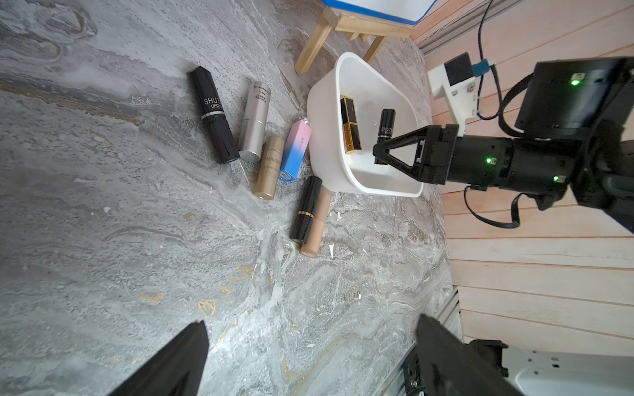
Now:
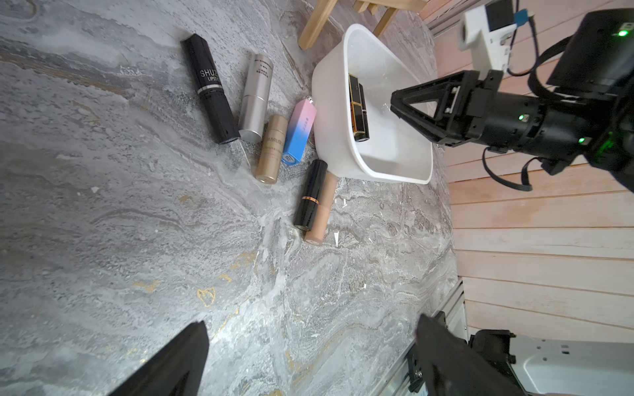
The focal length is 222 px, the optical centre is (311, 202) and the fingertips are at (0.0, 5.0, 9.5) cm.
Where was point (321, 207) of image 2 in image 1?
[316, 221]
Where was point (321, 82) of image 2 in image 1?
[315, 104]
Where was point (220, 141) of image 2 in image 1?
[222, 162]
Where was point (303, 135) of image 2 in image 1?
[299, 153]
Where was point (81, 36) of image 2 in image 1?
[98, 72]
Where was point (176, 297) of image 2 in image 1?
[179, 308]
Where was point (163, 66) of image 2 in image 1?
[170, 95]
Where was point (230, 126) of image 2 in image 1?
[231, 148]
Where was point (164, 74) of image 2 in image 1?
[171, 102]
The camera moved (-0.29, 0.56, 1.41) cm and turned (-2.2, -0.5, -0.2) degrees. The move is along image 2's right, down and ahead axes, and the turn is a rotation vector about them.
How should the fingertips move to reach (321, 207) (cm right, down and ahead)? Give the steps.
In image 1: (316, 221)
Lens distortion: small
Without the rotation = (316, 221) rotated by (2.2, 0.5, 0.2) degrees = (318, 212)
Shift in y = 212 - 207 = 5 px, too small to triangulate
Depth by eye ~ 25.0 cm
Right of the camera = (x - centre x) * depth / focal length = (321 - 311) * 25.0 / 222 = 1.1 cm
Down from the camera = (y - centre y) * depth / focal length = (207 - 202) * 25.0 / 222 = 0.6 cm
Offset = (right, down, depth) - fingertips = (1.1, 0.6, 25.0) - (0.0, 5.0, 9.5) = (1.1, -4.4, 15.5) cm
Between the fingers? no
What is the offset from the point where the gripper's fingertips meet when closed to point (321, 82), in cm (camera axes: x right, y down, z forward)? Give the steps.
In image 1: (315, 104)
Lens distortion: small, but non-square pixels can throw off triangulation
Depth by eye ~ 25.4 cm
Right of the camera ~ 1.1 cm
Down from the camera ~ -12.9 cm
Offset = (right, down, depth) - fingertips = (1.1, -12.9, 25.4) - (0.0, 5.0, 9.5) = (1.1, -17.9, 15.9) cm
Between the fingers? no
